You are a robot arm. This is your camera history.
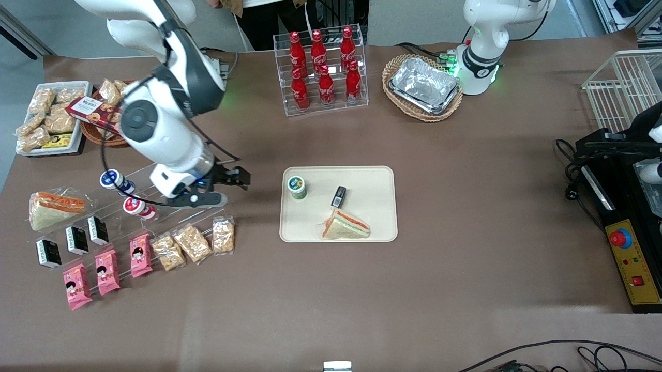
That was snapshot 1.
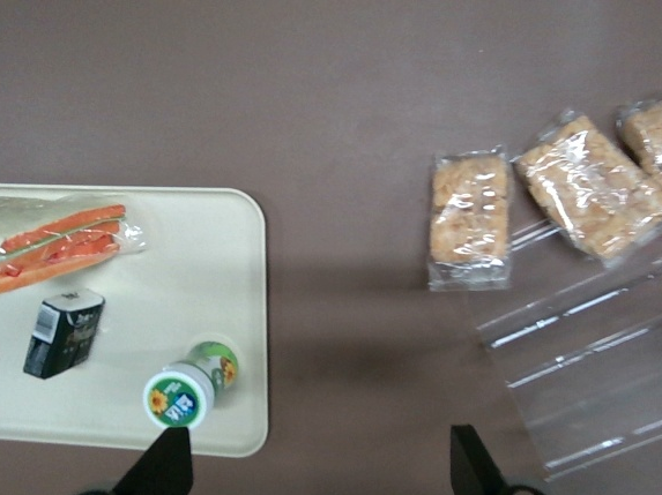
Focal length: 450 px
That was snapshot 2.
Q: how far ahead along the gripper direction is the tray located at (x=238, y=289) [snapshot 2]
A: 10.8 in.
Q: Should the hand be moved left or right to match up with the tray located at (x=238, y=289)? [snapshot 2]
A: Left.
